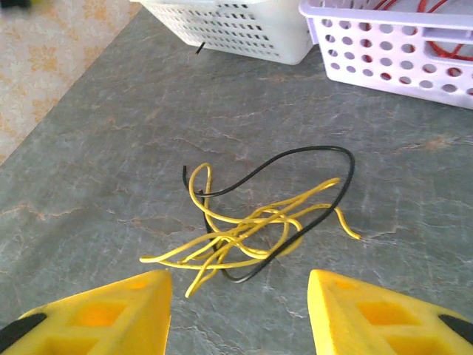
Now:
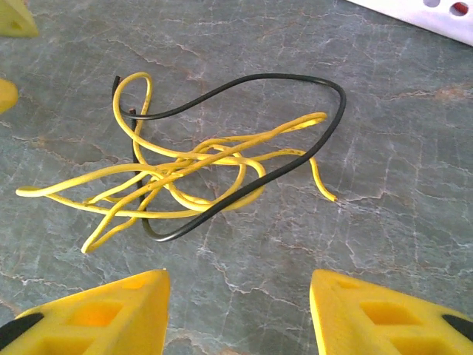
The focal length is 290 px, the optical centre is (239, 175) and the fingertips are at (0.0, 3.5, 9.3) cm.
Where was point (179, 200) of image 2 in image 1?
[246, 252]
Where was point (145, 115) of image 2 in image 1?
[210, 192]
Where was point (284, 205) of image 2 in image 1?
[322, 246]
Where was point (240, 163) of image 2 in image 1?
[284, 221]
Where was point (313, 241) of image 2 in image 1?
[348, 271]
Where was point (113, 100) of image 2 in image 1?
[187, 186]
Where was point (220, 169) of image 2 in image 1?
[270, 226]
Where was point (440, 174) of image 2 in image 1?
[439, 207]
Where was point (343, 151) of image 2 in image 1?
[360, 199]
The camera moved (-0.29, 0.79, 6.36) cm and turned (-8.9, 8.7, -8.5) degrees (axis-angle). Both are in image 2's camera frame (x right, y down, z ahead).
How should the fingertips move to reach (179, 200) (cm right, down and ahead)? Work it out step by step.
In image 1: (246, 252)
Lens distortion: small, but the shift is too small to rely on once the turn is undone
Depth ~ 15.1 cm
Right of the camera = (x - centre x) * depth / focal length = (179 - 239) * 15.1 / 290 = -3.1 cm
Down from the camera = (y - centre y) * depth / focal length = (200 - 175) * 15.1 / 290 = 1.3 cm
From the fingertips = (right, down, depth) - fingertips = (-3.1, 1.3, 15.1) - (0.0, 3.5, 9.3) = (-3.1, -2.2, 5.8) cm
Would the fingertips close on that exact spot? no
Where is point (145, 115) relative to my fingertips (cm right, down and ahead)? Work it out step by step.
In image 1: (210, 192)
Lens distortion: small
Corrected for the turn = (210, 192) rotated by (8.9, -8.7, 8.5) degrees = (165, 139)
Disparity in y = 139 - 115 = 24 px
Pixels from centre = 139 - 175 = -36 px
Depth = (focal length * move down - pixels from centre * move ahead) / disparity = (290 * 0.79 - (-36) * 6.36) / 24 = (229.1 - (-228.96)) / 24 = 458.06 / 24 = 19.1 cm
Right of the camera = (x - centre x) * depth / focal length = (145 - 239) * 19.1 / 290 = -6.2 cm
Down from the camera = (y - centre y) * depth / focal length = (115 - 175) * 19.1 / 290 = -4.0 cm
From the fingertips = (right, down, depth) - fingertips = (-6.2, -4.0, 19.1) - (0.0, 3.5, 9.3) = (-6.2, -7.5, 9.8) cm
Would the fingertips close on that exact spot? no
